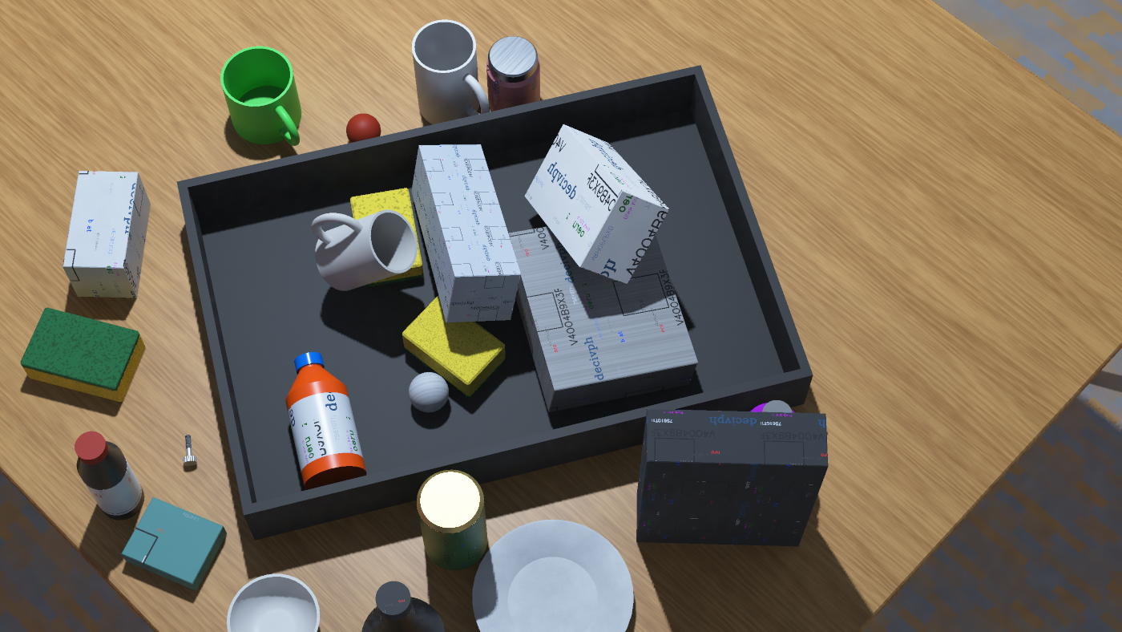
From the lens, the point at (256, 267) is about 6.6 feet away.
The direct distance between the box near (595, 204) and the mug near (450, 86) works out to 0.8 feet.
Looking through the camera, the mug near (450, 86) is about 6.6 feet away.
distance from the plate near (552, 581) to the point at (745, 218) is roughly 1.5 feet
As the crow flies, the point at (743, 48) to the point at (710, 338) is 1.3 feet.
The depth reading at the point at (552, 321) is 6.3 feet.
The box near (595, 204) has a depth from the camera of 6.2 feet.
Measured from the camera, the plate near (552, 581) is 6.1 feet away.
